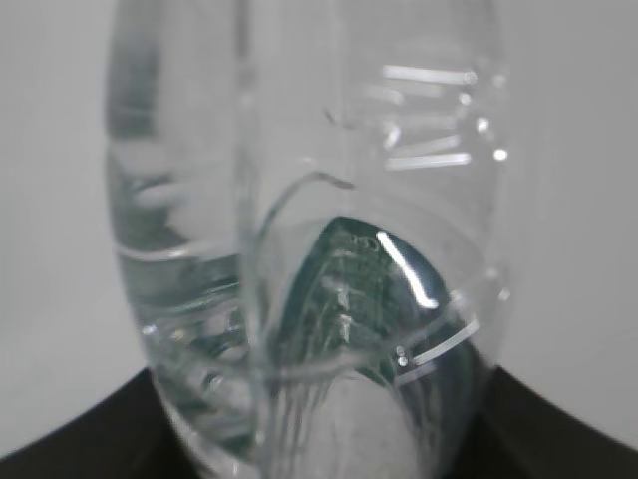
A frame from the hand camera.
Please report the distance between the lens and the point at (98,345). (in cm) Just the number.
33.1
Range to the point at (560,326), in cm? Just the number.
30.8
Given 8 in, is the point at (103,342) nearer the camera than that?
nope
